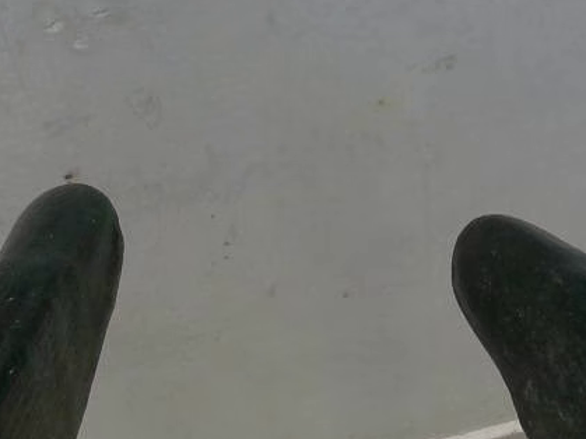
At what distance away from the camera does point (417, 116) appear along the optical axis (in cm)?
57.5

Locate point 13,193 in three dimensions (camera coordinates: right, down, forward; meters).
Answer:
(-0.264, -0.024, 0.516)

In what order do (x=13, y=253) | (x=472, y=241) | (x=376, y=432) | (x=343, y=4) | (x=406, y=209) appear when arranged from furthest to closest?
(x=376, y=432) > (x=406, y=209) > (x=343, y=4) > (x=472, y=241) > (x=13, y=253)

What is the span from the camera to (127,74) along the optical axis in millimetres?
485

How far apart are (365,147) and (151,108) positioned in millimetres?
217

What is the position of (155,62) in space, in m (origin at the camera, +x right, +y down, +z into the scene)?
(-0.121, -0.138, 0.486)

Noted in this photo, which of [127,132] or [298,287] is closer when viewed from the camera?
[127,132]

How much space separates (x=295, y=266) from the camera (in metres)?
0.63

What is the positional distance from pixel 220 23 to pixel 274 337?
1.216 ft

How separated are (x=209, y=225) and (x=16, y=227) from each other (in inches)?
19.52

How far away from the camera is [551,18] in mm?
555

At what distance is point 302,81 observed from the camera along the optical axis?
1.731ft

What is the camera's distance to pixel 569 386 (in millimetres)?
75

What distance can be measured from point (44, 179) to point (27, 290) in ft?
1.62

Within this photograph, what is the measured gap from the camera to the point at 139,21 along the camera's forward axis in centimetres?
46.5

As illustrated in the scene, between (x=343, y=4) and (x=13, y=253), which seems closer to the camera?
(x=13, y=253)

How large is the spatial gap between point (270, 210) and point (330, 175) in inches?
2.83

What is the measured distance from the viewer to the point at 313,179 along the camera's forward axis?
583 millimetres

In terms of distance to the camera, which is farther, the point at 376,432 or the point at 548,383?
the point at 376,432

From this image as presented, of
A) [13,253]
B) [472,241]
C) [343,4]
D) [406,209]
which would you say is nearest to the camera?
[13,253]

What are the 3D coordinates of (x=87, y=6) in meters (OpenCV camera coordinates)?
(-0.169, -0.175, 0.450)

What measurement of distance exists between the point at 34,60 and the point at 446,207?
444 mm

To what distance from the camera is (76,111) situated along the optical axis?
1.610ft
